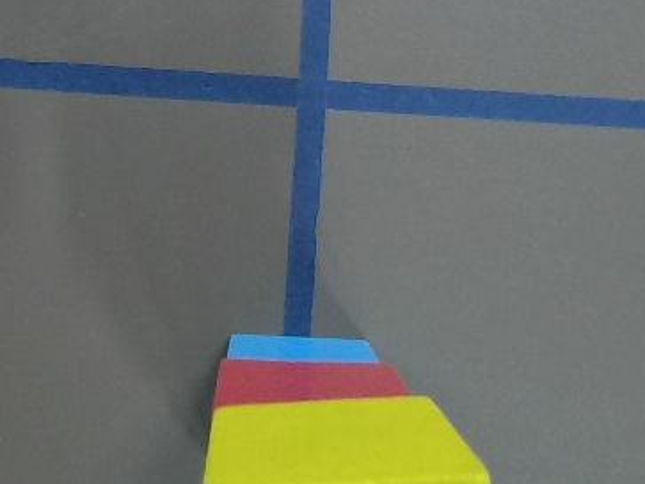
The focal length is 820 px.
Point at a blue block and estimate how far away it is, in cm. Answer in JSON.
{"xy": [251, 347], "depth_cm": 27.4}
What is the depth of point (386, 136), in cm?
28.9
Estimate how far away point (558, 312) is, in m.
0.29
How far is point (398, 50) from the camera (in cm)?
28.8
